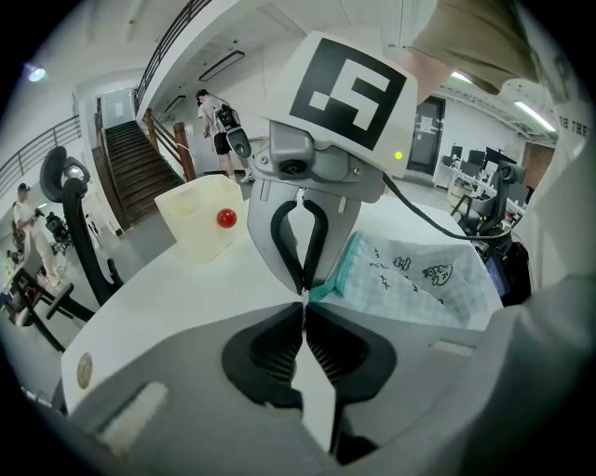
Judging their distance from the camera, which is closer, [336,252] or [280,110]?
[280,110]

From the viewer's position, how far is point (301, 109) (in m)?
0.07

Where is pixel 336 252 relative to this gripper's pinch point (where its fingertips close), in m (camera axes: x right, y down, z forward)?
(0.026, -0.036, 0.019)

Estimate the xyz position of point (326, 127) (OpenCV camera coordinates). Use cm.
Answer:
(1.7, -7.1, 8.0)

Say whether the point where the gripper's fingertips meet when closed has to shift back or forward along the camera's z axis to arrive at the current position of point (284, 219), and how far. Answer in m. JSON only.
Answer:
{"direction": "forward", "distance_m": 0.026}

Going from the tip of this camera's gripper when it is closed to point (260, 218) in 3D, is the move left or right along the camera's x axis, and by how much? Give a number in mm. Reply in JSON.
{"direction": "left", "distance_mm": 43}

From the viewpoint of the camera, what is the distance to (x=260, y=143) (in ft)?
7.18

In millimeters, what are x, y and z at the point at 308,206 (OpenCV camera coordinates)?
(7, -24, 121)

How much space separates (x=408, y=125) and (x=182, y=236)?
0.29 meters

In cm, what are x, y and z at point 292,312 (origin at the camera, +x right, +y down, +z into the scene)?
(-0.4, 4.4, 7.1)

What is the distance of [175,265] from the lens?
19.4cm

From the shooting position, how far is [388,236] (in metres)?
0.24

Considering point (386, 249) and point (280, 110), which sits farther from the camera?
point (386, 249)

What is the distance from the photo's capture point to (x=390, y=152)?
81mm

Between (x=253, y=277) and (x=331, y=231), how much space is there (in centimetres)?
12.3

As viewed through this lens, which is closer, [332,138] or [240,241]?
[332,138]

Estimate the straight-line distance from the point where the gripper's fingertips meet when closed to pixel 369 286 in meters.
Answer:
0.07

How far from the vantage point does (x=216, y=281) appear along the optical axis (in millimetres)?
173

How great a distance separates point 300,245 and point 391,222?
0.707ft

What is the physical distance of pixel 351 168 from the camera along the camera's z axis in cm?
10.6

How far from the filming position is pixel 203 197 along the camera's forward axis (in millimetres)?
212

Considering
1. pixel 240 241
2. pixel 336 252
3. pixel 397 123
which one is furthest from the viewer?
pixel 240 241

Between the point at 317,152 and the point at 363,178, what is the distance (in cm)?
4.6

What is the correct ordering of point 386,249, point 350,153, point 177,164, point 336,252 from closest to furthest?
1. point 350,153
2. point 336,252
3. point 386,249
4. point 177,164

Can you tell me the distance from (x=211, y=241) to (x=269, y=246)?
0.13m

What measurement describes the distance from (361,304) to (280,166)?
145 mm

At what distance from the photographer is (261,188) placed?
11.6 cm
